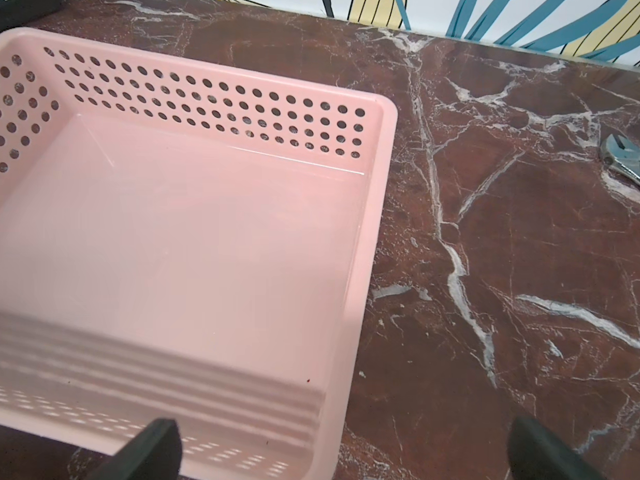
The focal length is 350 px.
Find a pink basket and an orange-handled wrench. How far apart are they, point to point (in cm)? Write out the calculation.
Pink basket: at (125, 270), depth ≈ 28.8 cm
Orange-handled wrench: at (639, 164), depth ≈ 35.6 cm
Offset across the image ≈ 49.2 cm
Depth offset = 35.6 - 28.8 = 6.8 cm
Straight-line distance = √(offset across the image² + depth offset²) = √(49.2² + 6.8²) = 49.7 cm
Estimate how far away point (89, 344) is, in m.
0.26
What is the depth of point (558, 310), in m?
0.29
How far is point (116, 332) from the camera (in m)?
0.27
